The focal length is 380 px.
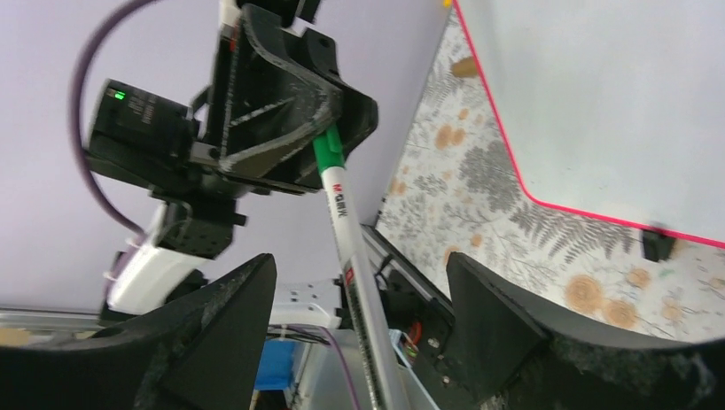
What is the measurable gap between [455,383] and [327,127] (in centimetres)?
48.2

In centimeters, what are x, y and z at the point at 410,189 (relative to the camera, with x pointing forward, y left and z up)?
(73.8, -9.2, 3.0)

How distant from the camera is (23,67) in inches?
22.93

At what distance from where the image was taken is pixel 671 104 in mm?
260

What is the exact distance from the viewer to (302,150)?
0.193 meters

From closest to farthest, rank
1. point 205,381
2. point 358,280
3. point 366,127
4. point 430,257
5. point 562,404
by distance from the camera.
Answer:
point 562,404
point 205,381
point 358,280
point 366,127
point 430,257

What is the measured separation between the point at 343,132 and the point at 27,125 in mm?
691

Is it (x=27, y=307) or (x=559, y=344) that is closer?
(x=559, y=344)

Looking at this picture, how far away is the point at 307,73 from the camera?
0.540 feet

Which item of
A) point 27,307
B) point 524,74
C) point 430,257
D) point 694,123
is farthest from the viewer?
point 27,307

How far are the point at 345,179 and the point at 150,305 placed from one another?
1.307ft

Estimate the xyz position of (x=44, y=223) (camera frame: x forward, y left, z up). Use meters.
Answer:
(0.656, 0.550, -0.032)

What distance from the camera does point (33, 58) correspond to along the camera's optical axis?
1.916 feet

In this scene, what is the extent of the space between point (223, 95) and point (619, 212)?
351mm

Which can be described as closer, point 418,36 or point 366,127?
point 366,127

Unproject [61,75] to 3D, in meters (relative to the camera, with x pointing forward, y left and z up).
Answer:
(0.603, 0.475, 0.204)

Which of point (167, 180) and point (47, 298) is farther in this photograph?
point (47, 298)

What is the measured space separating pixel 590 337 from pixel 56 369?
0.271ft

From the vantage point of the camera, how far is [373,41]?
0.795 m

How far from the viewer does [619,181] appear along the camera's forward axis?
0.333m

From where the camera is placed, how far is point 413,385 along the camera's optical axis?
60.4 cm

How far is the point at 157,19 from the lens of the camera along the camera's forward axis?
25.51 inches

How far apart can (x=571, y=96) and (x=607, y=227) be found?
0.151 meters
